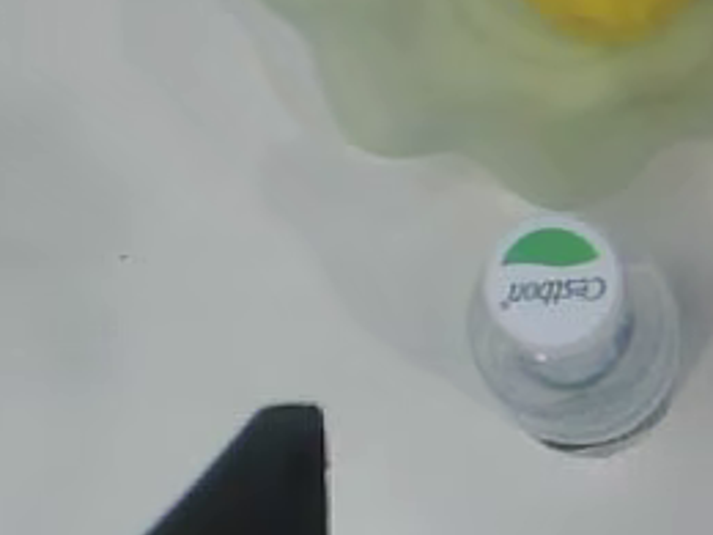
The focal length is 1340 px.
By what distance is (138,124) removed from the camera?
527 mm

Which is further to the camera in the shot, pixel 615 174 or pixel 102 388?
pixel 102 388

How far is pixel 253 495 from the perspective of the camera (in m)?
0.10

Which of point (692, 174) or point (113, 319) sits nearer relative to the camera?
point (692, 174)

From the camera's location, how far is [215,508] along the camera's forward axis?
0.10m

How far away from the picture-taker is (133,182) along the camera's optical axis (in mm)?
522

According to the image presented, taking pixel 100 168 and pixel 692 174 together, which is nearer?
pixel 692 174

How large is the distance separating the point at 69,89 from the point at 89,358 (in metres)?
0.10

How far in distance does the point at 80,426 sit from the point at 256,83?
141 millimetres

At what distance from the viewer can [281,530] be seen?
10.1 cm

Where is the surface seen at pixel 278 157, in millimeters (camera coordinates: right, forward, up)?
(-29, 512, 41)

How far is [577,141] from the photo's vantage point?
466mm

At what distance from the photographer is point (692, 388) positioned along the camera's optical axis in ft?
1.52

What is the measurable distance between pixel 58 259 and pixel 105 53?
0.08 m

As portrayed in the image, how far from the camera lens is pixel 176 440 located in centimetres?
49.9

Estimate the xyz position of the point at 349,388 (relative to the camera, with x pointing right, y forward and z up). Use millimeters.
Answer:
(-2, 490, -43)

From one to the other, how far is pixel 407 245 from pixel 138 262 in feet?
0.33

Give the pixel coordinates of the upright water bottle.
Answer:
(569, 330)
